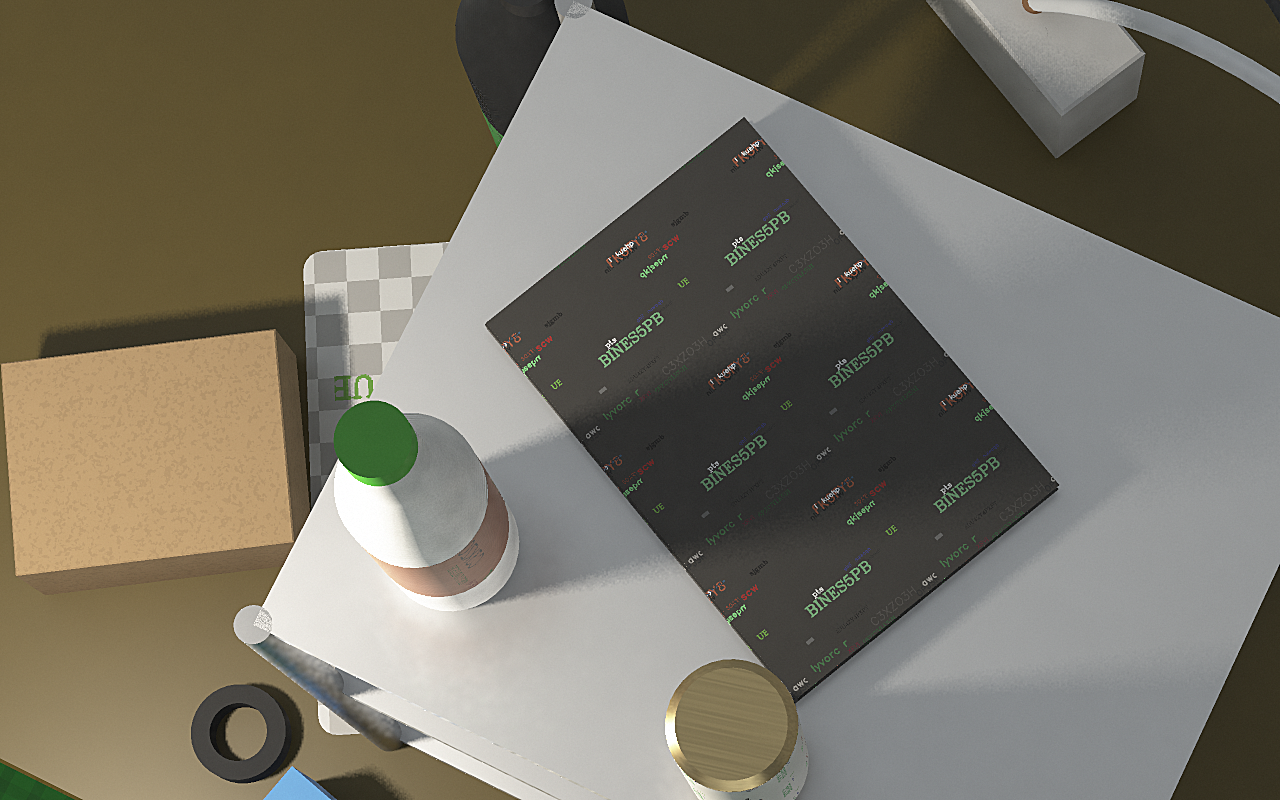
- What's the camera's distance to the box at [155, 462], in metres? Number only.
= 1.95
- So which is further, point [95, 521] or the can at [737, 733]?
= point [95, 521]
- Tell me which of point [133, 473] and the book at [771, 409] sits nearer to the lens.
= book at [771, 409]
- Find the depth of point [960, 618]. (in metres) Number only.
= 1.55
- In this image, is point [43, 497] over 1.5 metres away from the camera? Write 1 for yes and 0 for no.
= 1
